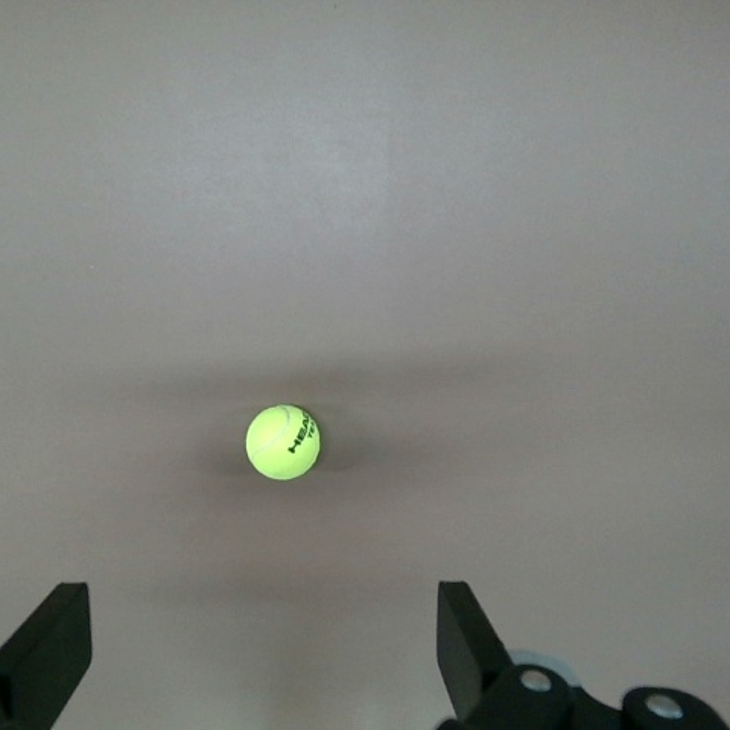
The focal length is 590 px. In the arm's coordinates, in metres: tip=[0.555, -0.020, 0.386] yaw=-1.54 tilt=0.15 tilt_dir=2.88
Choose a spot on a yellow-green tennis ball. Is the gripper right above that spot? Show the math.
Yellow-green tennis ball: pixel (283, 441)
Going straight down, the gripper lands at: (309, 343)
Error right in the image ≈ -0.020 m
Error up in the image ≈ -0.065 m
Image right, in the arm's axes = (cos(yaw), sin(yaw)) = (cos(-1.54), sin(-1.54)) = (0.031, -1.000)
Image up, in the arm's axes = (-sin(yaw), cos(yaw)) = (1.000, 0.031)
Move = error right × image right + error up × image up = -0.020 × (0.031, -1.000) + (-0.065) × (1.000, 0.031) = (-0.066, 0.018) m
Goal = tip + move = (0.555, -0.020) + (-0.066, 0.018) = (0.489, -0.002) m
Distance to move = √((-0.066)² + 0.018²) = 0.068 m
Lined up (within 0.02 m)? 0.068 ≥ 0.02, so no
